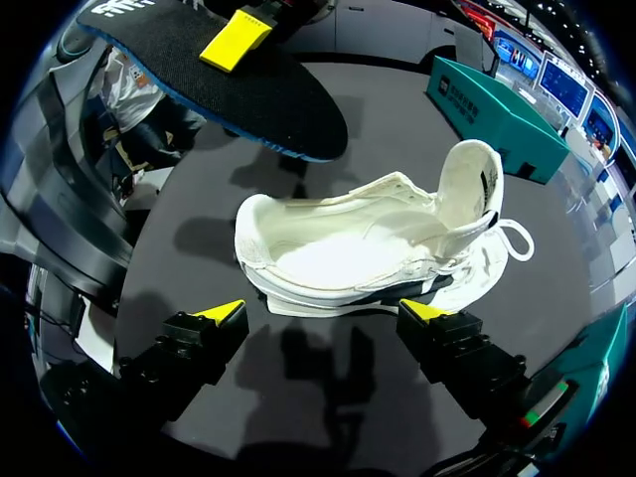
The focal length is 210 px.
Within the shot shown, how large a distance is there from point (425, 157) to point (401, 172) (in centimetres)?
7.4

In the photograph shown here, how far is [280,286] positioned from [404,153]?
312 millimetres

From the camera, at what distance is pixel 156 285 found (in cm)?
21.7

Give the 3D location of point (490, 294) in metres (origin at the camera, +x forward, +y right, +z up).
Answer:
(0.199, 0.222, -0.085)

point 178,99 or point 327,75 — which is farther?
point 327,75

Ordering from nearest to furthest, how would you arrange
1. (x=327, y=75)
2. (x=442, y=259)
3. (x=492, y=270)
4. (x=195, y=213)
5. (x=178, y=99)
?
(x=178, y=99) → (x=442, y=259) → (x=492, y=270) → (x=195, y=213) → (x=327, y=75)

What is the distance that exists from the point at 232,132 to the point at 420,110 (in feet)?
1.49

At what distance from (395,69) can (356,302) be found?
36.09 inches

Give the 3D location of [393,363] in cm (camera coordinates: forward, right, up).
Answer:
(17.3, 7.4, -13.6)

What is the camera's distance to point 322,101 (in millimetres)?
124

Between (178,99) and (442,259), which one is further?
(442,259)

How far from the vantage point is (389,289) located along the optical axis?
0.14m

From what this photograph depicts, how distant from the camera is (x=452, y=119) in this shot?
39.2 cm

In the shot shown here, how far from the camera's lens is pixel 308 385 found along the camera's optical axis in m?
0.17

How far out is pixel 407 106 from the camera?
43.6 cm

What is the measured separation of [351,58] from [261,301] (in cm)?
257.4

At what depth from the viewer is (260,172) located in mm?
313

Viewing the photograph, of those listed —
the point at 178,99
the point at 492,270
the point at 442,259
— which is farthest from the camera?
the point at 492,270

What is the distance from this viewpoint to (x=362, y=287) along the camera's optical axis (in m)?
0.13

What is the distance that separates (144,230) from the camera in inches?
10.40

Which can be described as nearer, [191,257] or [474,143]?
[474,143]

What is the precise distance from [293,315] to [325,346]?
4.5 cm

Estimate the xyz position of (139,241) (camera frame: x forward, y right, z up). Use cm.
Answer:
(25.2, -29.8, -2.1)
